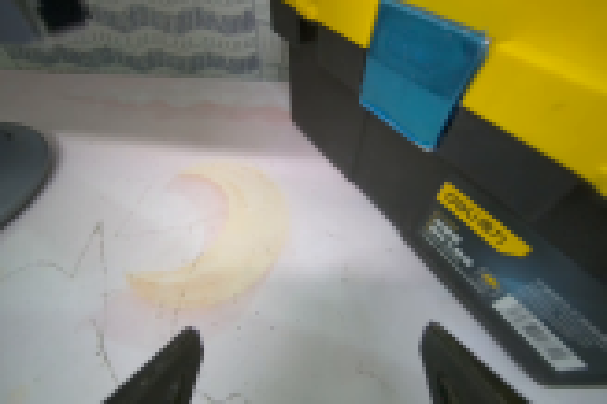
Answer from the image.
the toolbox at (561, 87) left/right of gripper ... right
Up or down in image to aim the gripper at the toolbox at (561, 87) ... up
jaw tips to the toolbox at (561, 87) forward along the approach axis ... 0.033 meters
